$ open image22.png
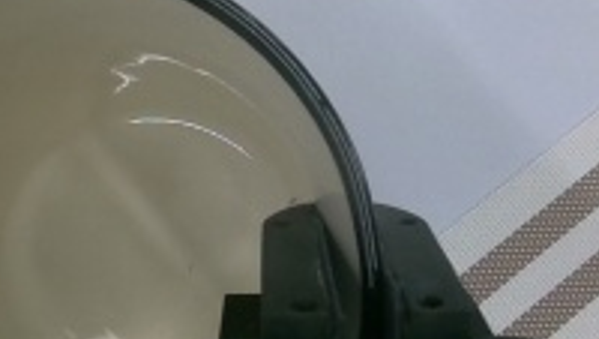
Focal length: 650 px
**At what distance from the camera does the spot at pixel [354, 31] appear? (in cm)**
23.2 centimeters from the camera.

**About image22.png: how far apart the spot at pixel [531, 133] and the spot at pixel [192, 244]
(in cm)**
12.9 centimeters

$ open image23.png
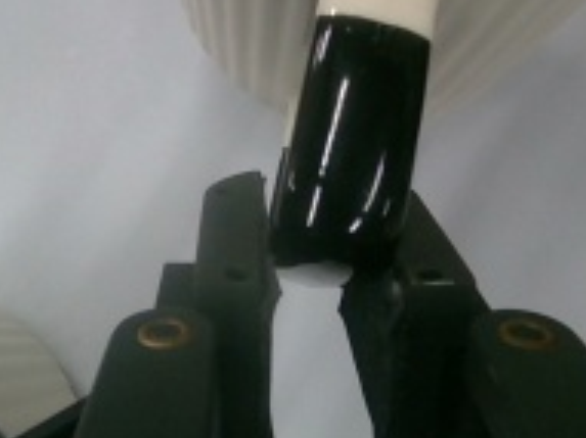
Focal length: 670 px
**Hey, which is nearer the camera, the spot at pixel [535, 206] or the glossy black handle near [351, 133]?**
That would be the glossy black handle near [351, 133].

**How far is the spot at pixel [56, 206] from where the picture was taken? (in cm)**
18.4 centimeters.

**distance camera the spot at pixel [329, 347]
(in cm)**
I'd say 17.9 centimeters.

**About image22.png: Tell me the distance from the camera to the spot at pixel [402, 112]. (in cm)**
Close to 22.7 centimeters.

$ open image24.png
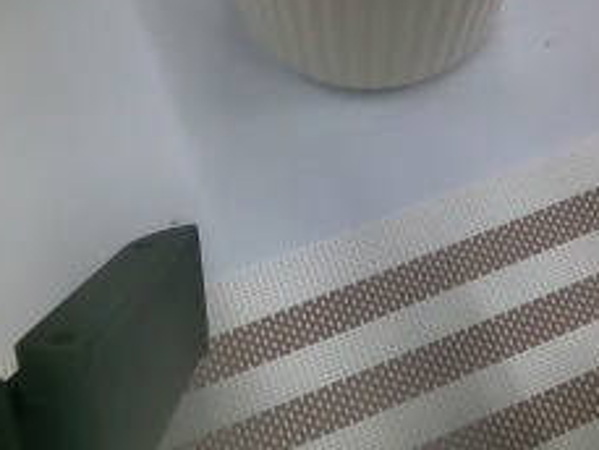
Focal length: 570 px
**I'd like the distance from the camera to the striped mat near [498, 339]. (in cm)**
14.8 centimeters.

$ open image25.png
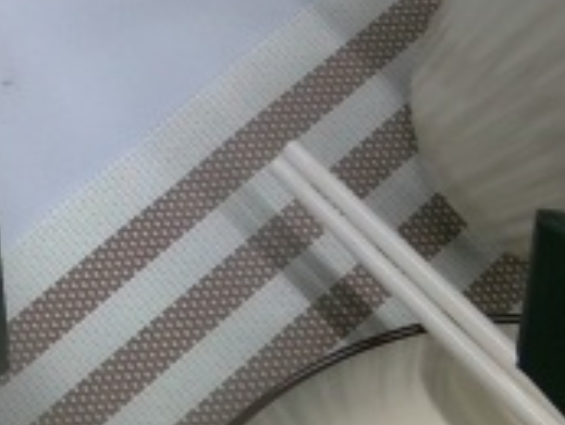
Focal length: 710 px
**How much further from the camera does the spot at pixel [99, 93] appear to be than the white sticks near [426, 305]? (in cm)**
About 3.5 centimeters further away.

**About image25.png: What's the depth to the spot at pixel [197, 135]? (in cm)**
Maybe 18.3 centimeters.

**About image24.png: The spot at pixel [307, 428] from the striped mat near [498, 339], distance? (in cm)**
Just about 5.6 centimeters.

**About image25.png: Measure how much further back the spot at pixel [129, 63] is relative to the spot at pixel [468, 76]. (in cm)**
Around 3.4 centimeters deeper.

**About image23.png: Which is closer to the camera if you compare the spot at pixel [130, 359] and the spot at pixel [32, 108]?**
The spot at pixel [130, 359], I think.

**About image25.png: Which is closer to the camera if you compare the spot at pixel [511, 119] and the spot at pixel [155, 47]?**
The spot at pixel [511, 119] is nearer the lens.

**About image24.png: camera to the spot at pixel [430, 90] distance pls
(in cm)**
17.2 centimeters from the camera.

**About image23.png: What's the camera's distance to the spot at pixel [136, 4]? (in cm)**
Close to 19.5 centimeters.

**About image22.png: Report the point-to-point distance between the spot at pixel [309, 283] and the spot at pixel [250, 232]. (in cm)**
Just about 8.7 centimeters.

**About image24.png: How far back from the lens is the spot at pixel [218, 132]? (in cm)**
About 17.4 centimeters.

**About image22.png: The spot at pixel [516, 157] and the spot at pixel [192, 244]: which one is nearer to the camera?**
The spot at pixel [192, 244] is the nearer one.

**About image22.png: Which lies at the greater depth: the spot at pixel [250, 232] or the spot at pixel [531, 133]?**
That's the spot at pixel [531, 133].

